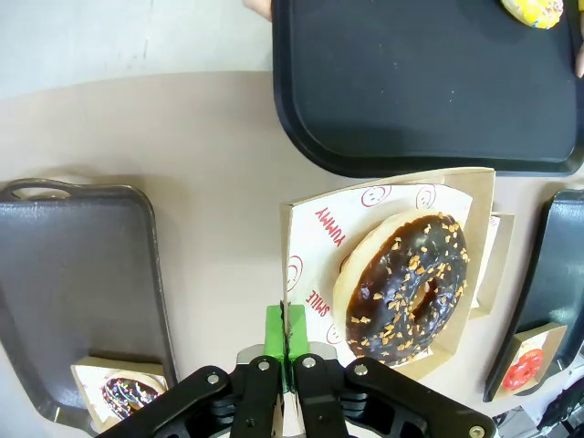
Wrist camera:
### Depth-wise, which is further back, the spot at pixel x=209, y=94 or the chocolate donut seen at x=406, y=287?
the spot at pixel x=209, y=94

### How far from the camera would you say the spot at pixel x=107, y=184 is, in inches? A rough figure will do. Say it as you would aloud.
twelve inches

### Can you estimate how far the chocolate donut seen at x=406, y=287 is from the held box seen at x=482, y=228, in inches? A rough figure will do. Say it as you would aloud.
three inches

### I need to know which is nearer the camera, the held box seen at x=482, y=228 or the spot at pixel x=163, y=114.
the held box seen at x=482, y=228

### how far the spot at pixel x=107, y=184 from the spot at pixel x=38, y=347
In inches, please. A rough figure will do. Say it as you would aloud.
eleven inches

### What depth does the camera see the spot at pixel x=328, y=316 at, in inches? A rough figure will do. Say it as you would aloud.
six inches

